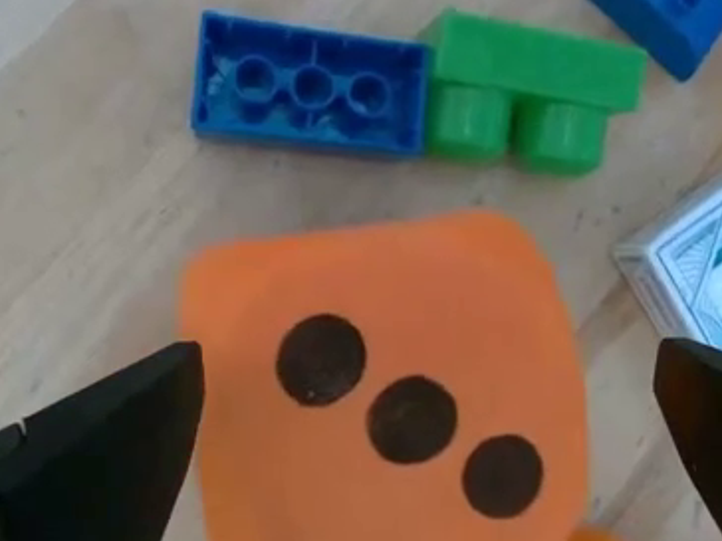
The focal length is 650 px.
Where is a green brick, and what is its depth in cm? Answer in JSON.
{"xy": [534, 62], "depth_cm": 18.2}
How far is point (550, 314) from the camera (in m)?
0.129
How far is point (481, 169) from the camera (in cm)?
21.1
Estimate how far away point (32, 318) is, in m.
0.183
